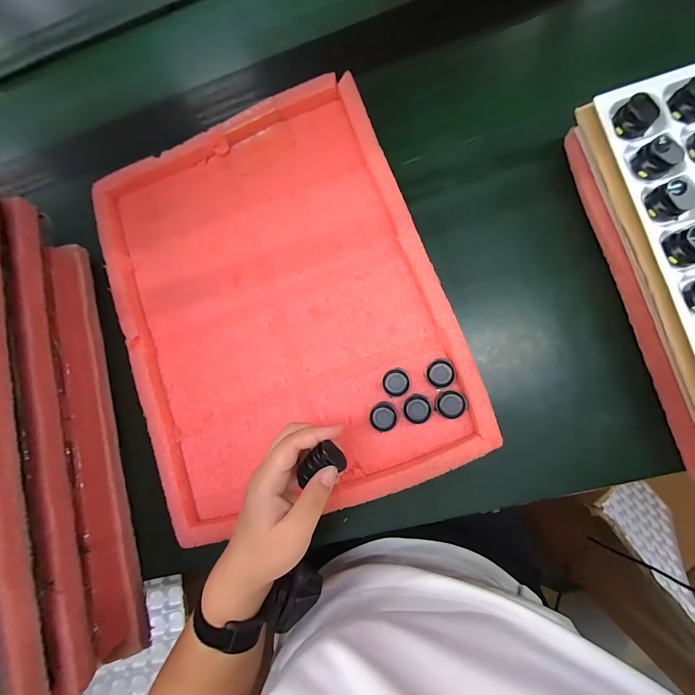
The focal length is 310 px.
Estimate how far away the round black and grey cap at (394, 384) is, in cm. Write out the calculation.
Opposite edges: (396, 368), (396, 397)
Physical size ≈ 3.1 cm
Size in the image = 397 − 368 = 29 px
Depth = focal length × physical size ÷ size in the image = 310 × 3.1 ÷ 29 = 33.1 cm
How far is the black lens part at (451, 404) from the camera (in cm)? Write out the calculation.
Opposite edges: (435, 404), (467, 404)
Physical size ≈ 3.2 cm
Size in the image = 467 − 435 = 32 px
Depth = focal length × physical size ÷ size in the image = 310 × 3.2 ÷ 32 = 31.0 cm
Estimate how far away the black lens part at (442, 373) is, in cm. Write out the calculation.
Opposite edges: (440, 359), (440, 388)
Physical size ≈ 3.1 cm
Size in the image = 388 − 359 = 29 px
Depth = focal length × physical size ÷ size in the image = 310 × 3.1 ÷ 29 = 33.1 cm
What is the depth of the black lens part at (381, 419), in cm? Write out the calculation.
Opposite edges: (383, 402), (383, 432)
Physical size ≈ 3.2 cm
Size in the image = 432 − 402 = 30 px
Depth = focal length × physical size ÷ size in the image = 310 × 3.2 ÷ 30 = 33.1 cm
